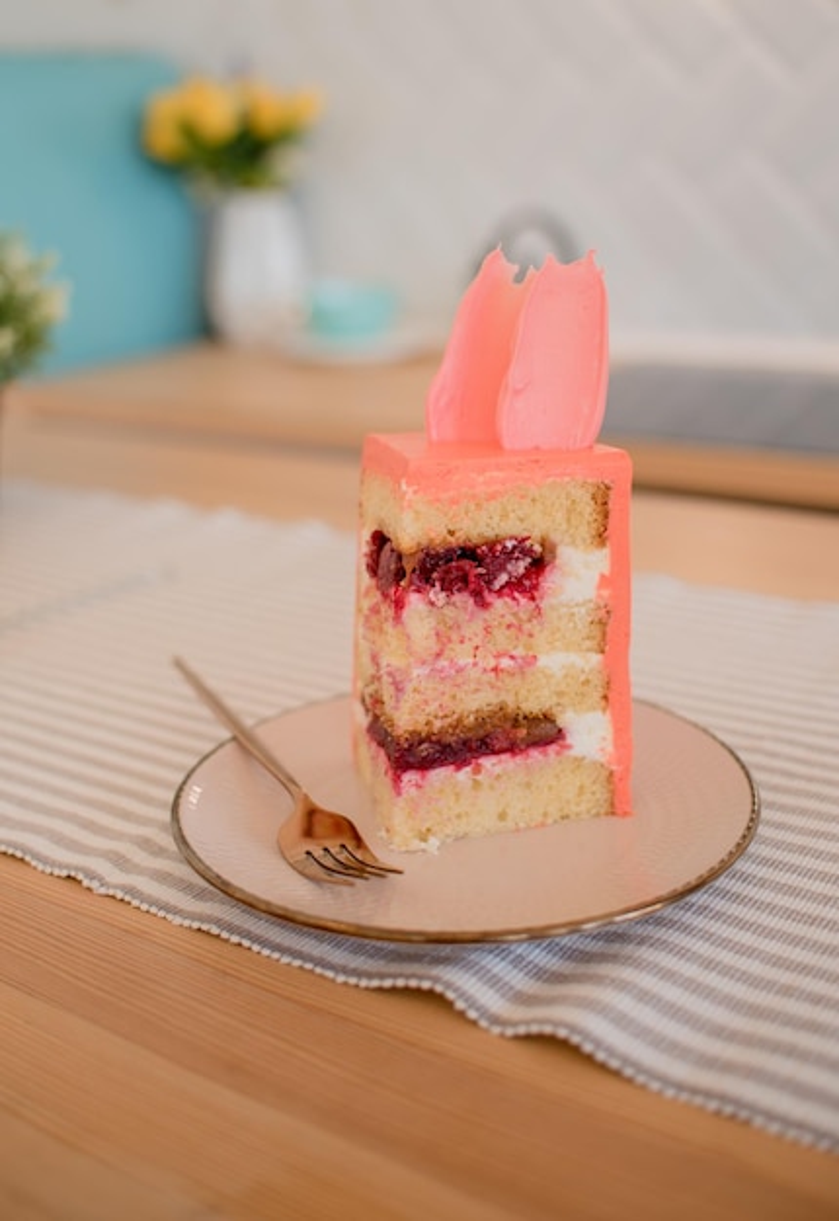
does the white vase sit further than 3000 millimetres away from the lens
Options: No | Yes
No
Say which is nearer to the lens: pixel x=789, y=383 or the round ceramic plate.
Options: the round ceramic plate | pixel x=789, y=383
the round ceramic plate
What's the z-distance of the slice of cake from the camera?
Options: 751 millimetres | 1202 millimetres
751 millimetres
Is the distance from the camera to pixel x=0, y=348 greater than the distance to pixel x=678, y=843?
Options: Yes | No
Yes
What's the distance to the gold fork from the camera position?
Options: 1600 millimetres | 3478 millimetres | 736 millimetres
736 millimetres
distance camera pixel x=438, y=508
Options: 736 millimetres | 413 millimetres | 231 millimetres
736 millimetres
